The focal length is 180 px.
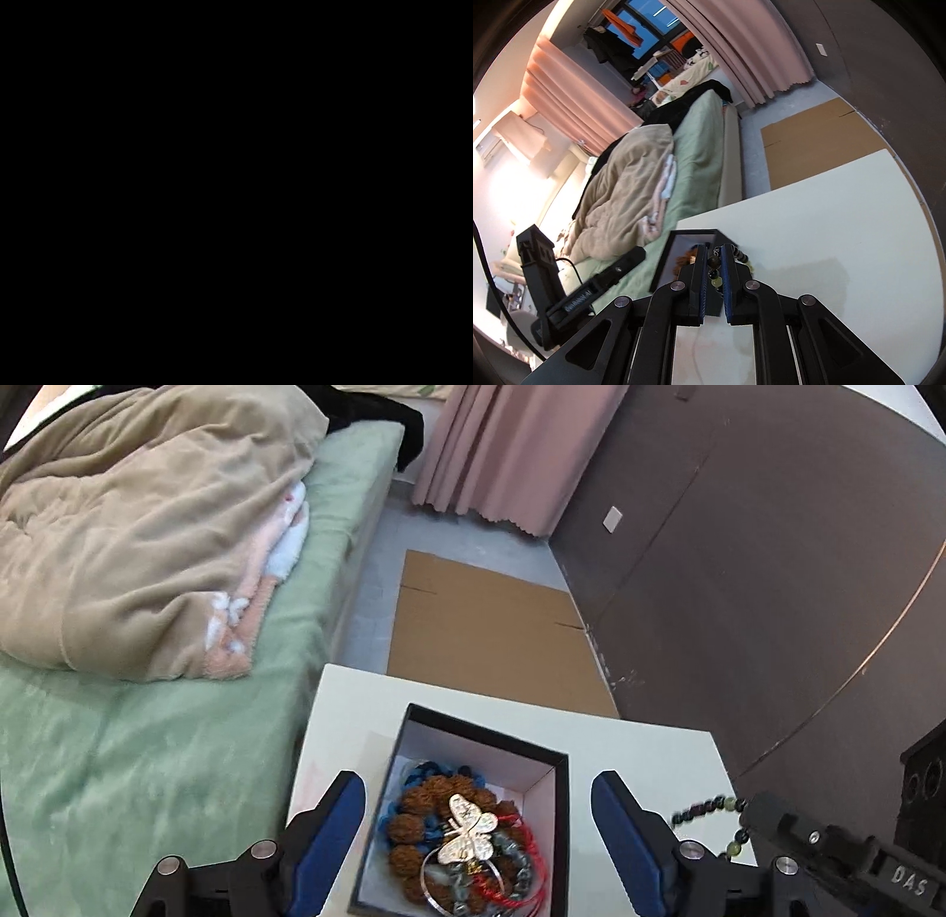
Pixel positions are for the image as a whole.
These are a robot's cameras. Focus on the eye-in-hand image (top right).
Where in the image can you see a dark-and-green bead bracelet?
[713, 267]

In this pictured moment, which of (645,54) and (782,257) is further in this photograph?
(645,54)

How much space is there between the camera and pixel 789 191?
26.9 cm

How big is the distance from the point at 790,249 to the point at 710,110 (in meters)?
0.882

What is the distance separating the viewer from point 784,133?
1048 millimetres

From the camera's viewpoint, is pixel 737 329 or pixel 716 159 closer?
pixel 737 329

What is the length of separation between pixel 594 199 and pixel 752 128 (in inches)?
47.10

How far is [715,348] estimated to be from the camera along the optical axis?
0.194 metres

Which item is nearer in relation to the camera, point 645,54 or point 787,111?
point 787,111

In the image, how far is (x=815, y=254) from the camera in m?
0.192

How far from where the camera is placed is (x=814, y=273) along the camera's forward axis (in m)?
0.181

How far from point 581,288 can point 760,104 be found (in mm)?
1669

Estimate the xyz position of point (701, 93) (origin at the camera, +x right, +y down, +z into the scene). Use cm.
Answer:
(-7.1, -74.2, 106.5)

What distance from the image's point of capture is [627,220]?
475mm

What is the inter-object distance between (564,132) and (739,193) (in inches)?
94.06

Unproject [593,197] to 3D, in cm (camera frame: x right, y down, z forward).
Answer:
(-61.5, -3.3, 80.6)

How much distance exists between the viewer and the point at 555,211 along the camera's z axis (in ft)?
4.958

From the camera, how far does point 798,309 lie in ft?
0.202
